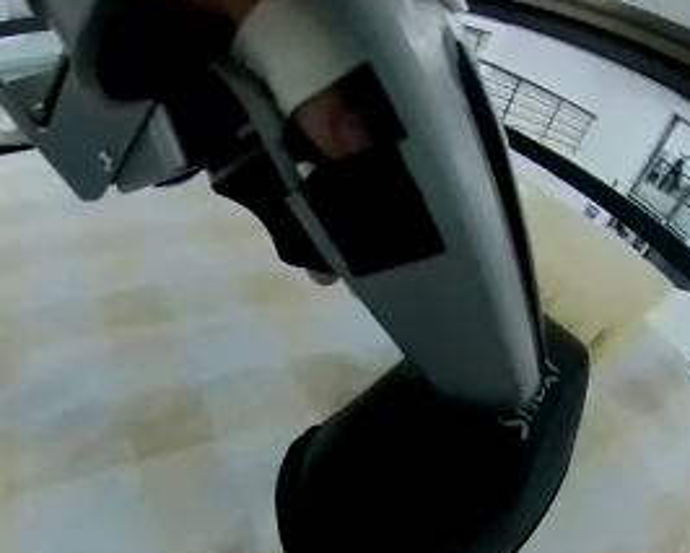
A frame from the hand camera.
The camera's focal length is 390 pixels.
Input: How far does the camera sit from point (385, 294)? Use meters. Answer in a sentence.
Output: The range from the camera to point (385, 294) is 0.079 meters.
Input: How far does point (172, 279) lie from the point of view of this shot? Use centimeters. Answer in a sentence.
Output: Along the camera's viewing axis, point (172, 279) is 20.1 centimeters out.
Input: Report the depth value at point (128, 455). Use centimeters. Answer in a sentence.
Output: The distance between the lens and point (128, 455) is 11.4 centimeters.
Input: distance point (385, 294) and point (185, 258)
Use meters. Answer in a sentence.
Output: The distance of point (385, 294) from point (185, 258) is about 0.173 meters.
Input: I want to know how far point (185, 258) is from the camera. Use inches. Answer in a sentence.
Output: The distance from the camera to point (185, 258) is 8.7 inches.
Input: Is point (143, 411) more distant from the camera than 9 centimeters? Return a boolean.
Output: true
